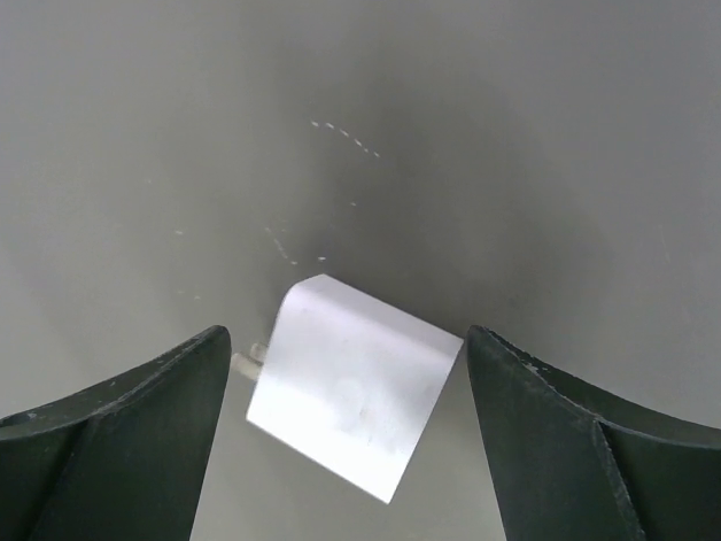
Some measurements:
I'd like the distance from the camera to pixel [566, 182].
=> I'd estimate 13.8 centimetres.
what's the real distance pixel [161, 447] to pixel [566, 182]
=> 13.2 centimetres
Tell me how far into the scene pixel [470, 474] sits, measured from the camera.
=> The camera is 16.1 centimetres from pixel [470, 474].
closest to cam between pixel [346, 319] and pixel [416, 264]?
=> It's pixel [346, 319].
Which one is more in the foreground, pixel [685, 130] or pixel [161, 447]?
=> Pixel [161, 447] is in front.
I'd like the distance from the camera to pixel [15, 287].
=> 23.5 centimetres.
